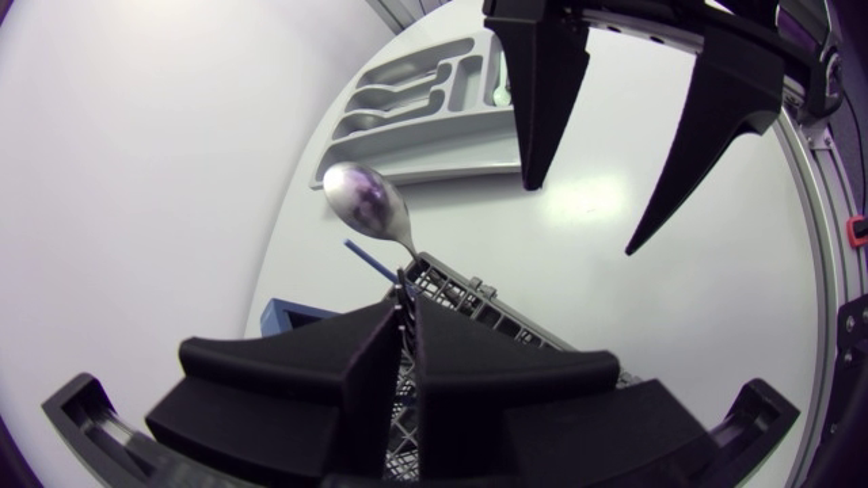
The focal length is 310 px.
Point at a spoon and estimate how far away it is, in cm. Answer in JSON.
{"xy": [362, 201], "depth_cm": 17.9}
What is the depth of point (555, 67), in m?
0.11
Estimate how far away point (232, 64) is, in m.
0.56
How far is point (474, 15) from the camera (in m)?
0.56
